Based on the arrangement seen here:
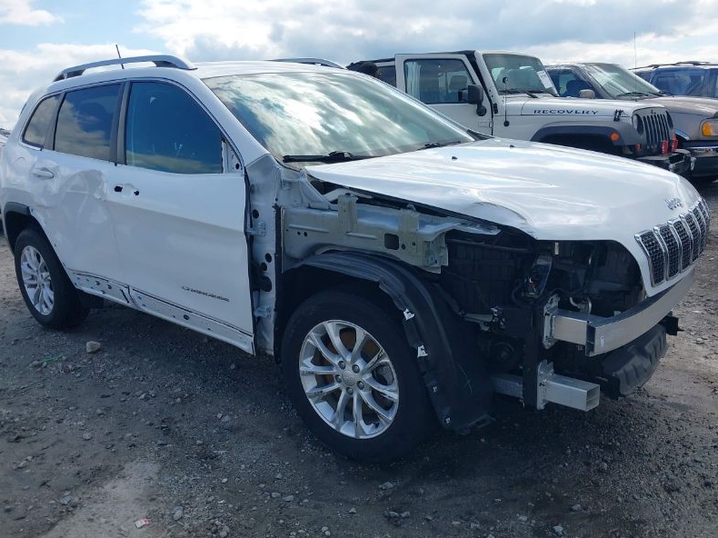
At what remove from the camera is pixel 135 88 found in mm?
4624

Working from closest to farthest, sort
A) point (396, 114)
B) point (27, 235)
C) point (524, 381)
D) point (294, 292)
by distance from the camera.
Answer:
point (524, 381)
point (294, 292)
point (396, 114)
point (27, 235)

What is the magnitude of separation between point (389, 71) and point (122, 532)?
8.04 metres

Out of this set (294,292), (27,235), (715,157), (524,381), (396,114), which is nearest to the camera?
(524,381)

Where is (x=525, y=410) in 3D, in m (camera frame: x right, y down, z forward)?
(0.83, 0.71, 3.50)

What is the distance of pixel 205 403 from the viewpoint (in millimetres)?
4373

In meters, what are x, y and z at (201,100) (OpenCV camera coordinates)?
(-0.92, -0.98, 4.07)

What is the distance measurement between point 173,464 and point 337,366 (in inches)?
40.8

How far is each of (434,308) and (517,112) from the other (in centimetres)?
630

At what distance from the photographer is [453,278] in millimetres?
3251

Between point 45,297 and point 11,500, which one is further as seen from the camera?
point 45,297

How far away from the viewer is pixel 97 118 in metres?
4.97

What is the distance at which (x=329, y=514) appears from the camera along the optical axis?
3185 mm

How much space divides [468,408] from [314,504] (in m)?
0.85

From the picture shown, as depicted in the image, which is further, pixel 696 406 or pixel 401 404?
pixel 696 406

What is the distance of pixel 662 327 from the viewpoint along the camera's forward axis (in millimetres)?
3709

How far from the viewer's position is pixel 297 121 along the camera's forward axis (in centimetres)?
410

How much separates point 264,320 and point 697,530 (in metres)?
2.29

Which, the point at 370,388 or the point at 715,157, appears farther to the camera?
the point at 715,157

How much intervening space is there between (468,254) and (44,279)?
159 inches

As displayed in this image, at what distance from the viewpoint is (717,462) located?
344 centimetres

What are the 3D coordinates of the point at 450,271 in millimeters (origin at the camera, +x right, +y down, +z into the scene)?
(422, 11, 3240)

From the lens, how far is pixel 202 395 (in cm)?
449
